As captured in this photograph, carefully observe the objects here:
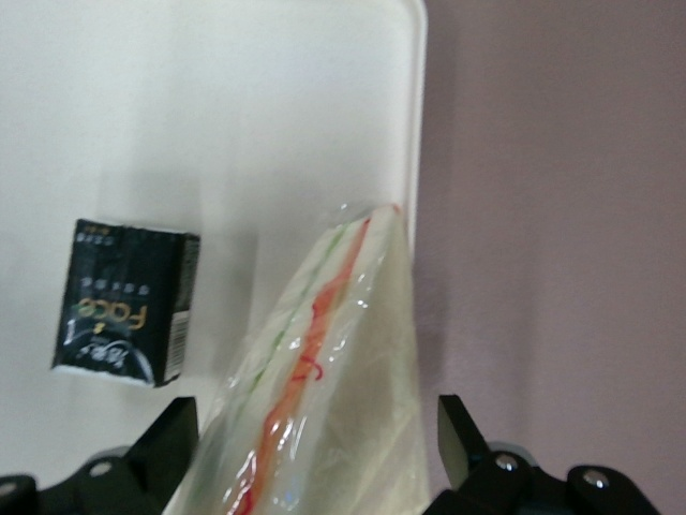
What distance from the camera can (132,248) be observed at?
0.636ft

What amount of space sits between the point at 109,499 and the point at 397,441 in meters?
0.121

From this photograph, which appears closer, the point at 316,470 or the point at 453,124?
the point at 316,470

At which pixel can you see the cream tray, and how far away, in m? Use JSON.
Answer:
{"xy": [214, 129], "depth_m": 0.223}

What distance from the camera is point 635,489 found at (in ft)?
0.284

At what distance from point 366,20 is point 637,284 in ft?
0.665

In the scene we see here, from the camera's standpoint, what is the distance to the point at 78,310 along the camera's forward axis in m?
0.190

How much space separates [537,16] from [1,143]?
301 mm

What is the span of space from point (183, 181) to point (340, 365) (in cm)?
13.8

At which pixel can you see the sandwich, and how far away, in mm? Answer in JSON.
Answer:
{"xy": [322, 376], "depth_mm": 142}

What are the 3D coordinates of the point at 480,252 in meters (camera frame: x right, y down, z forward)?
(0.070, -0.003, 0.218)

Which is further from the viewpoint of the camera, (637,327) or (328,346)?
(637,327)

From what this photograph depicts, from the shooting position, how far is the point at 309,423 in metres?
0.131

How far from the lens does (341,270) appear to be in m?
0.174

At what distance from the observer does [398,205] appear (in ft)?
0.715

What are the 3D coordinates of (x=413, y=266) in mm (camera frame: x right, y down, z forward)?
(34, 4, 218)

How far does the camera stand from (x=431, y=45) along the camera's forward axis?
0.734 ft

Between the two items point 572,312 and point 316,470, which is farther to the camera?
point 572,312

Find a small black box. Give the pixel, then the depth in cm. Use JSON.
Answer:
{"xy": [125, 306], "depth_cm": 19.0}

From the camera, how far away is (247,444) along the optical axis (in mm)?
127
